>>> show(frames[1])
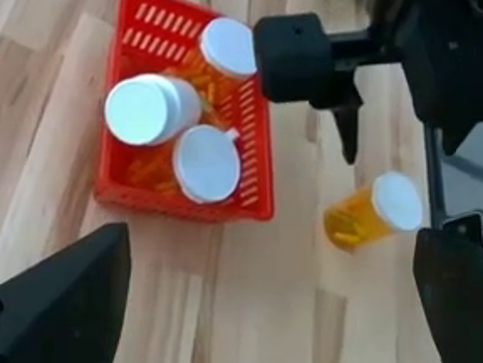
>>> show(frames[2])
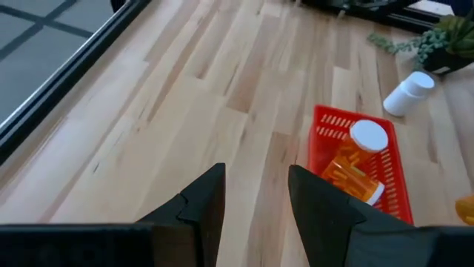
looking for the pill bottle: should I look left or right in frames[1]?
right
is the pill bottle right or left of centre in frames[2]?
right
